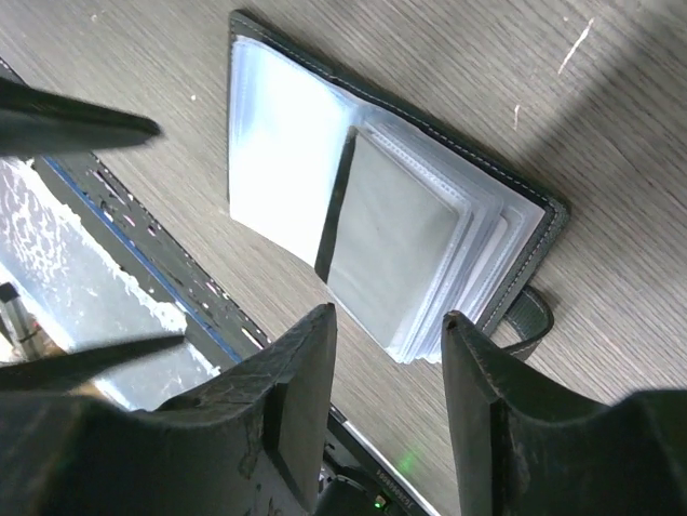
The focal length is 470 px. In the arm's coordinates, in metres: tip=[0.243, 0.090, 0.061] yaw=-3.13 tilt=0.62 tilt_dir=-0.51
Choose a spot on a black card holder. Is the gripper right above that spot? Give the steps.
Black card holder: at (517, 305)
Where the gripper would land: (435, 270)
Gap right in the image ≈ 0.027 m
Gap up in the image ≈ -0.019 m
Image right, in the arm's axes = (cos(yaw), sin(yaw)) = (cos(-3.13), sin(-3.13)) = (-1.000, -0.012)
Image up, in the arm's axes = (-sin(yaw), cos(yaw)) = (0.012, -1.000)
Move = gap right * image right + gap up * image up = 0.027 * (-1.000, -0.012) + (-0.019) * (0.012, -1.000) = (-0.027, 0.019) m
New position = tip + move = (0.243, 0.090) + (-0.027, 0.019) = (0.216, 0.109) m
Distance to move = sqrt((-0.027)^2 + 0.019^2) = 0.033 m
Lined up (within 0.02 m)? 0.033 >= 0.02, so no
